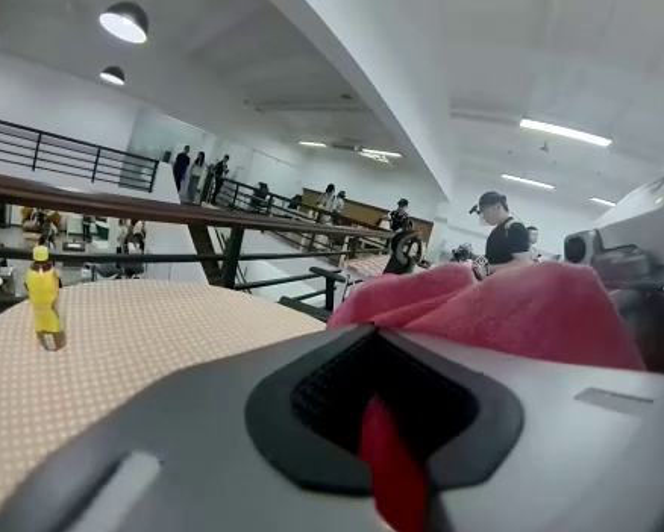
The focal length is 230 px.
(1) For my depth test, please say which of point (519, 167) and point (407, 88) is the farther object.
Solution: point (519, 167)
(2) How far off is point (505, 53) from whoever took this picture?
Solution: 1.74 m
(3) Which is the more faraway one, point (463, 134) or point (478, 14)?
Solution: point (463, 134)
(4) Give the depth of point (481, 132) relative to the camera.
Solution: 3.92 m
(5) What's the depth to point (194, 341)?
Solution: 0.58 m
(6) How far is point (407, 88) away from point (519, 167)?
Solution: 5.32 m
